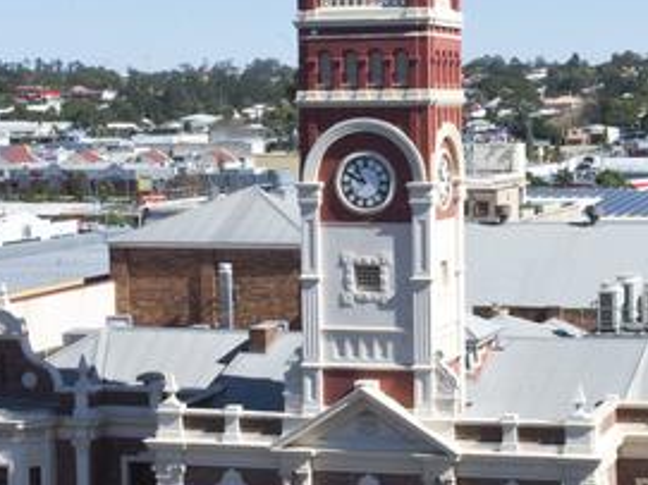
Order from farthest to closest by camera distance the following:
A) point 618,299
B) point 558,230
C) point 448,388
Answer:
1. point 558,230
2. point 618,299
3. point 448,388

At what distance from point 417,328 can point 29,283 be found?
22899mm

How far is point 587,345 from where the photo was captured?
1652 inches

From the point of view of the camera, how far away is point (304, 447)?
38.9 m

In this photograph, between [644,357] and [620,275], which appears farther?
[620,275]

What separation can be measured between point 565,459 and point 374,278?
18.2ft

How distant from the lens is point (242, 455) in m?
39.7

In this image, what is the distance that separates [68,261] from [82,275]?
5.87 m

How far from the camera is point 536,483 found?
3776 centimetres

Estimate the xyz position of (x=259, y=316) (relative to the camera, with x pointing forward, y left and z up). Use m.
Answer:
(57.52, 1.96, -2.26)

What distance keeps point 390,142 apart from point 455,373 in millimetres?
4957

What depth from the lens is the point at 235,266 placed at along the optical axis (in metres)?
57.9

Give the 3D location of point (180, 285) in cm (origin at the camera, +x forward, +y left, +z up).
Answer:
(5882, 446, -134)

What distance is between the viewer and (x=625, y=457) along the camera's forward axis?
39376 millimetres

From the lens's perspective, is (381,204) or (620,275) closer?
(381,204)

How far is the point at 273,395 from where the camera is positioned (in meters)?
42.3

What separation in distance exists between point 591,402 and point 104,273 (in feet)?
83.8

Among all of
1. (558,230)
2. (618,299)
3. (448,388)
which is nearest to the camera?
(448,388)

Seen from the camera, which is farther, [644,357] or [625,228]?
[625,228]

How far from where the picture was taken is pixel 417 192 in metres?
38.3

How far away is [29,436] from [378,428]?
837 cm

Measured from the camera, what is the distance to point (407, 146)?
126 feet

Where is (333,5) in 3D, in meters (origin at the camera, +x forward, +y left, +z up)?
(38.93, -0.20, 4.90)
